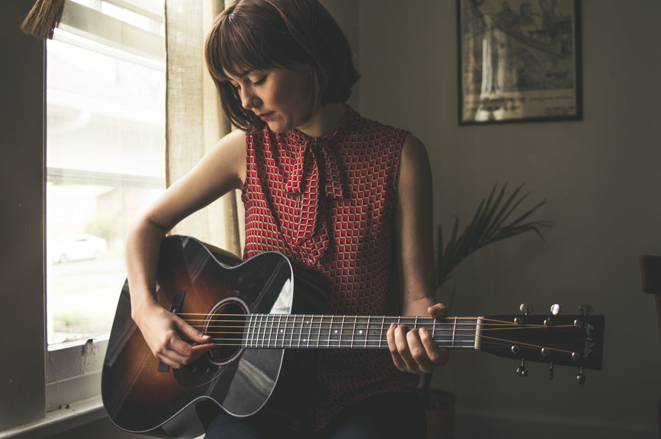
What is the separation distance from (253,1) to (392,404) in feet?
2.90

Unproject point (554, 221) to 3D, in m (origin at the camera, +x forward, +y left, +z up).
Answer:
(2.36, -0.99, -0.01)

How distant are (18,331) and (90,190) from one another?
44cm

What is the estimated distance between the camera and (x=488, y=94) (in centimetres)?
245

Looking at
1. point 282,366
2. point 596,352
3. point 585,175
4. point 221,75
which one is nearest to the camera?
point 596,352

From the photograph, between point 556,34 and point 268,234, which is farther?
point 556,34

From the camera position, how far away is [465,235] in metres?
2.16

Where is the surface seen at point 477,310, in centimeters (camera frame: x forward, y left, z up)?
(248, -68, -42)

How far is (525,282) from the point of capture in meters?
2.40

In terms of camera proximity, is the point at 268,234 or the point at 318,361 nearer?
the point at 318,361

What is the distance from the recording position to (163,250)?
1324 mm

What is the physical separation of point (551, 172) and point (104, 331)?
190cm

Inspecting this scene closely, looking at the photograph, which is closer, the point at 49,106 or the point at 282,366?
the point at 282,366

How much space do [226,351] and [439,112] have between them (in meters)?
1.78

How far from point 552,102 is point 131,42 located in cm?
174

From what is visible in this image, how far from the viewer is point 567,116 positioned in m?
2.33

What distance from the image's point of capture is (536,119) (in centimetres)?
237

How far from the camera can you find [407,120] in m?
2.61

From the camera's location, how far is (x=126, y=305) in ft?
4.18

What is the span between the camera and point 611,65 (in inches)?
89.5

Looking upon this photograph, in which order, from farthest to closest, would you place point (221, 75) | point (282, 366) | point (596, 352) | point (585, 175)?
point (585, 175), point (221, 75), point (282, 366), point (596, 352)

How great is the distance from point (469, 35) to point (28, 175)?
6.52 feet

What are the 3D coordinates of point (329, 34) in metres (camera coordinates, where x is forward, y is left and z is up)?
(1.18, 0.00, 0.41)
